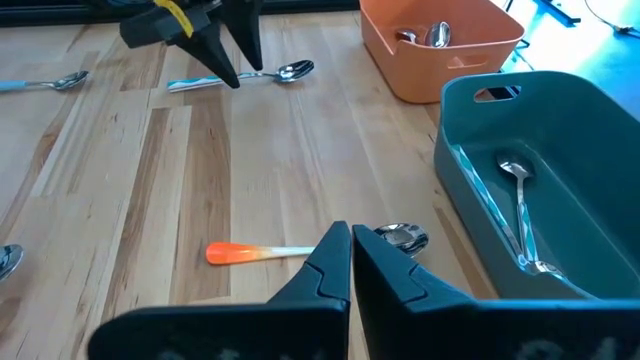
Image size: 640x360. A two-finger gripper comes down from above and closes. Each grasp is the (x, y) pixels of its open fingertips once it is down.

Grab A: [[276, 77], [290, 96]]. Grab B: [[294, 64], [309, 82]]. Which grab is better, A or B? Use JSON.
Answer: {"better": "B", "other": "finger_hits_object"}

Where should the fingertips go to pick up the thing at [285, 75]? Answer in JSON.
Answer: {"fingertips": [[266, 82], [321, 65]]}

